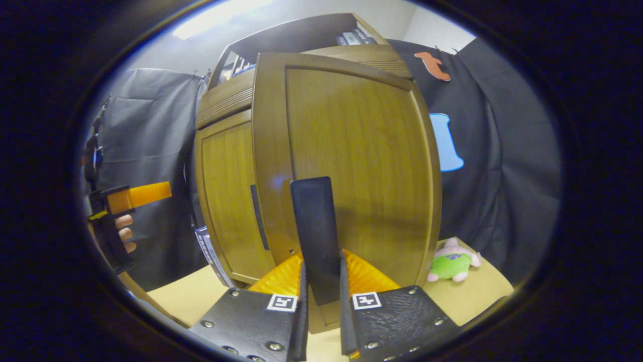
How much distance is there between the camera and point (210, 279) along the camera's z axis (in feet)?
1.338

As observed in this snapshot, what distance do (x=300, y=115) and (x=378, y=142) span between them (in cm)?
9.6

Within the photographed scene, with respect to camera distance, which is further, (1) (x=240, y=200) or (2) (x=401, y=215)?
(1) (x=240, y=200)

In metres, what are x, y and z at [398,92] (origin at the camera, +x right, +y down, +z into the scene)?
(0.117, -0.164, 0.190)

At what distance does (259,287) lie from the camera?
0.078 m

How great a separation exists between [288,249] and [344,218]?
0.066 meters

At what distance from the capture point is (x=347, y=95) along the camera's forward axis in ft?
0.531

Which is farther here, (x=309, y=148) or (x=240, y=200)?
(x=240, y=200)

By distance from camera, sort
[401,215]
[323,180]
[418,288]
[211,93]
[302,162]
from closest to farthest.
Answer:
[418,288] < [323,180] < [302,162] < [401,215] < [211,93]

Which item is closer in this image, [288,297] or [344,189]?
[288,297]

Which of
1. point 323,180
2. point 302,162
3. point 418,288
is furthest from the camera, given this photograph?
point 302,162

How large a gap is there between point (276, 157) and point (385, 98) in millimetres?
173

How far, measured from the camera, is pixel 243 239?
313mm

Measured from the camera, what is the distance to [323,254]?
0.111m

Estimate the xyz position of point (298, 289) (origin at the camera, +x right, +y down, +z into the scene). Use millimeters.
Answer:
(-15, 74, 80)

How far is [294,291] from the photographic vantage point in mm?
77

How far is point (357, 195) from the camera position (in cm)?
16.8

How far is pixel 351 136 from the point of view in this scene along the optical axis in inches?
6.48

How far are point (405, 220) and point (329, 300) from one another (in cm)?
15.0

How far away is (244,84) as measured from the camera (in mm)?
276

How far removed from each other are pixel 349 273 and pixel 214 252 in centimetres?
44.3

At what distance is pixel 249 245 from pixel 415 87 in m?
0.505

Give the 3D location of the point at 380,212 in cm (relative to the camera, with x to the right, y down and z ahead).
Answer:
(6.8, 3.7, 17.9)
